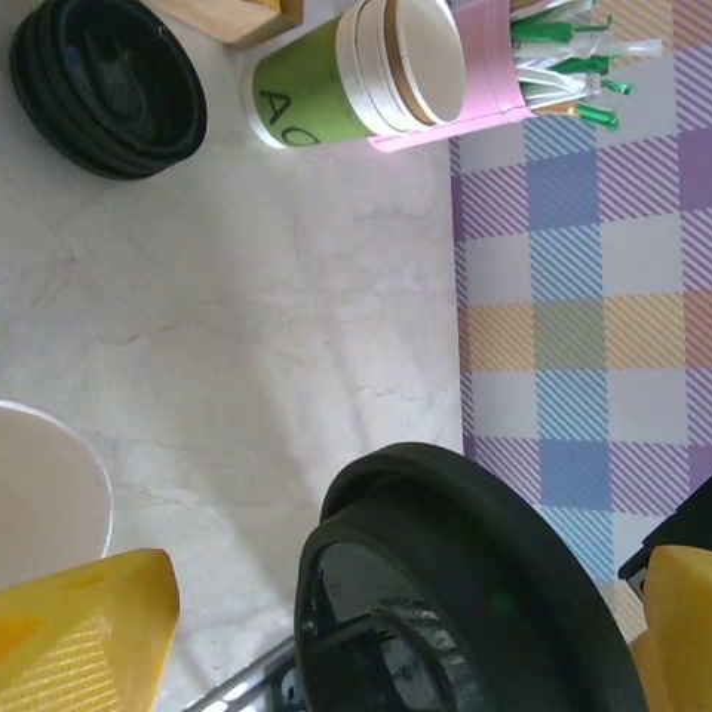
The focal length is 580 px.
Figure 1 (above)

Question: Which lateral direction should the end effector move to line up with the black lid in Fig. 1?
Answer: Left.

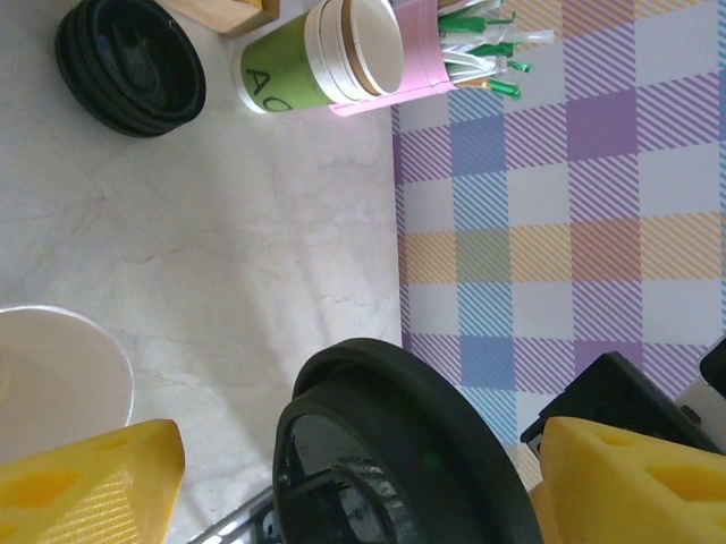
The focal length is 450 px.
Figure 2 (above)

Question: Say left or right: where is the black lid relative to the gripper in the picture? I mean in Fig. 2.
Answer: Left.

